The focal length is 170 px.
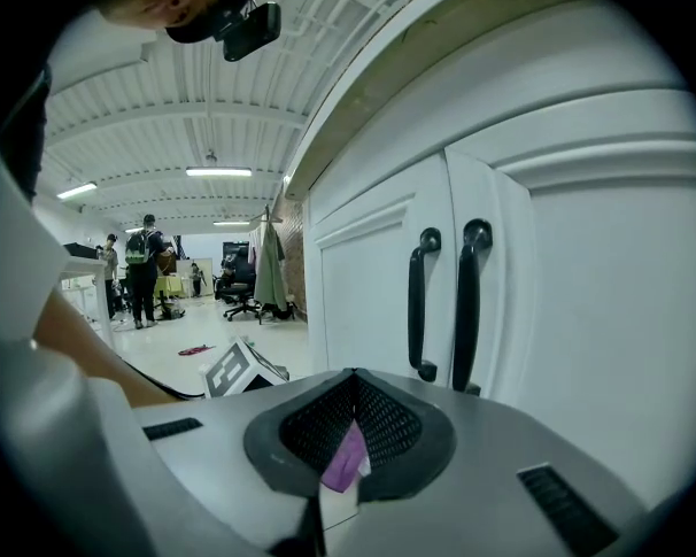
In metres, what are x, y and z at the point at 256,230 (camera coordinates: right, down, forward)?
(-1.499, -0.797, 2.640)

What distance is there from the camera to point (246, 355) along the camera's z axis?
0.481ft

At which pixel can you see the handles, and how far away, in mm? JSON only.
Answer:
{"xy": [468, 304], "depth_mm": 81}

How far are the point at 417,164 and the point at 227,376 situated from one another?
0.255 meters

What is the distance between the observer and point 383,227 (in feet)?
0.573

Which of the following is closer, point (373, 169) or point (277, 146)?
point (373, 169)

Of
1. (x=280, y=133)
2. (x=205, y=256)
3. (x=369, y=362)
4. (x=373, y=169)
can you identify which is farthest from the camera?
(x=205, y=256)

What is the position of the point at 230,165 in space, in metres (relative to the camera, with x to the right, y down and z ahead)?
(-2.378, -2.277, 2.802)

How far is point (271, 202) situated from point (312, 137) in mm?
5354

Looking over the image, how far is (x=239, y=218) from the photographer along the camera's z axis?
16.190 ft

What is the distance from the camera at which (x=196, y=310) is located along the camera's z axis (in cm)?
295.7

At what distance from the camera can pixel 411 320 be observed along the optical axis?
4.59 inches

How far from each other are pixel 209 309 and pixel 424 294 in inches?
164.70

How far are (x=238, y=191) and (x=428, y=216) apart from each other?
5200 mm

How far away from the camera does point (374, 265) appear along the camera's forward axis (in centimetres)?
19.0

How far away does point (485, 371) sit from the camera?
0.086 metres

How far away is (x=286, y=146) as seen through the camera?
258.4 centimetres

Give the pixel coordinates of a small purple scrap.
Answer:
(348,458)

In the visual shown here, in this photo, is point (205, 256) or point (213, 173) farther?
point (205, 256)
